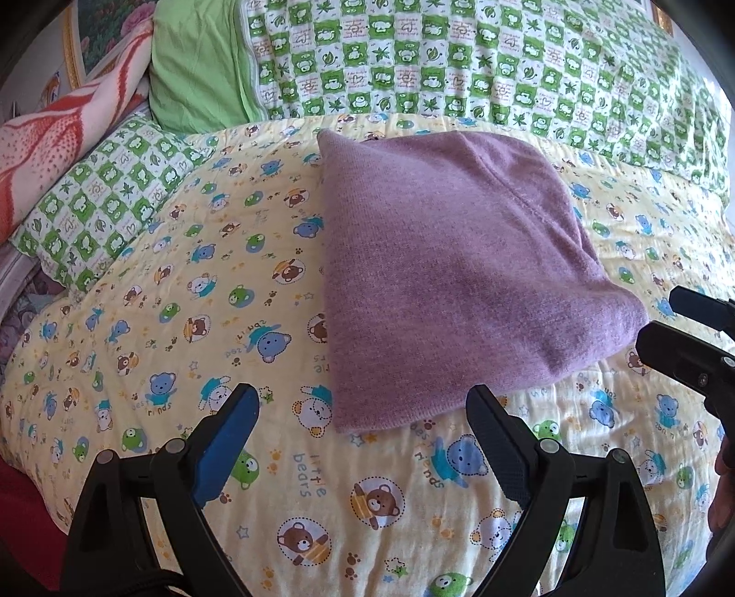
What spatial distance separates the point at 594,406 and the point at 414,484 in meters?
0.151

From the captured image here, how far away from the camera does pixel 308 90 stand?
0.371 meters

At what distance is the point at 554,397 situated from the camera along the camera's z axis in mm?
163

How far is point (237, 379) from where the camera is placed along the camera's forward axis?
0.631 ft

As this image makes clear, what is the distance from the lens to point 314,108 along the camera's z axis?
15.99 inches

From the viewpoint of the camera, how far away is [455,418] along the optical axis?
0.164 metres

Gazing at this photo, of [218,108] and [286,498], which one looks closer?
[286,498]

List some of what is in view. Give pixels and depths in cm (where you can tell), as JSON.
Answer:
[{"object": "red-and-cream blanket", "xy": [55, 137]}, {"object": "green checked pillow", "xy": [101, 202]}, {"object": "green checked bedding", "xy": [459, 60]}, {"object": "yellow bear-print quilt", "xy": [183, 321], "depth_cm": 23.1}]

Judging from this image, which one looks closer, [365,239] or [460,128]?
[365,239]

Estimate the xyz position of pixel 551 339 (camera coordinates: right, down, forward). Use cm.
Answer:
(11.8, 1.9, 14.8)

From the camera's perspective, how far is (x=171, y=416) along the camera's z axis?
0.171m

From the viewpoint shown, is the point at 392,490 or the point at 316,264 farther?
the point at 316,264

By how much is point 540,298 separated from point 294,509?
0.195m

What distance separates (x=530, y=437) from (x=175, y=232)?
0.421 meters

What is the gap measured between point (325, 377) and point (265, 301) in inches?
3.61

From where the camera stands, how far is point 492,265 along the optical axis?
0.162 metres

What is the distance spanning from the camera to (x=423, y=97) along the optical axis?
0.360 m

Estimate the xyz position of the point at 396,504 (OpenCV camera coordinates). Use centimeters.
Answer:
(2.0, 11.0, 13.1)
